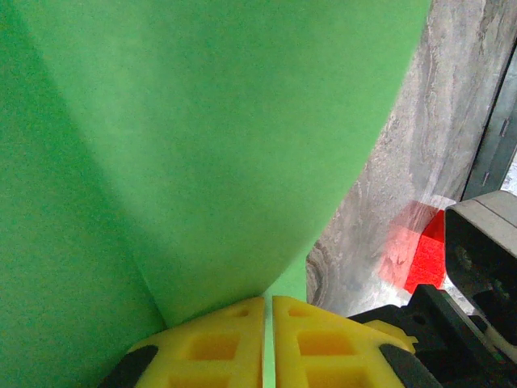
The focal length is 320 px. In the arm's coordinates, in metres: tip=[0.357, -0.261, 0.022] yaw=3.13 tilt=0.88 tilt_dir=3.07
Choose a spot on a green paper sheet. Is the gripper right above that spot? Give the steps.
Green paper sheet: at (186, 141)
Going straight down, the gripper lands at: (250, 303)
Offset right in the picture ~ -0.018 m
Offset up in the picture ~ 0.057 m
Picture right, in the arm's axes = (cos(yaw), sin(yaw)) = (cos(3.13), sin(3.13)) = (-1.000, 0.012)
Picture up, in the arm's axes = (-sin(yaw), cos(yaw)) = (-0.012, -1.000)
Move = offset right * picture right + offset up * picture up = -0.018 * (-1.000, 0.012) + 0.057 * (-0.012, -1.000) = (0.017, -0.057) m
New position = tip + move = (0.357, -0.261) + (0.017, -0.057) = (0.374, -0.318) m
Distance to move = sqrt(0.017**2 + (-0.057)**2) = 0.059 m
Lined up (within 0.02 m)? 0.059 >= 0.02, so no
